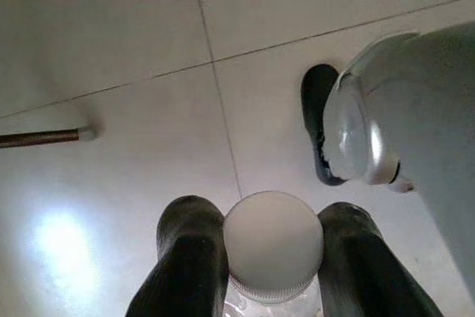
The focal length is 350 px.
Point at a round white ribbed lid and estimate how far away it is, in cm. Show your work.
Pixel: (274, 244)
Opposite edges: (273, 192), (273, 302)
Span in the image = 302 - 192 = 110 px
True span ~ 2.8 cm
Distance = focal length * true span / span in the image = 350 * 2.8 / 110 = 8.9 cm
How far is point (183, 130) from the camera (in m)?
0.624
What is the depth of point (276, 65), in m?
0.574
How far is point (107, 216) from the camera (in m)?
0.695
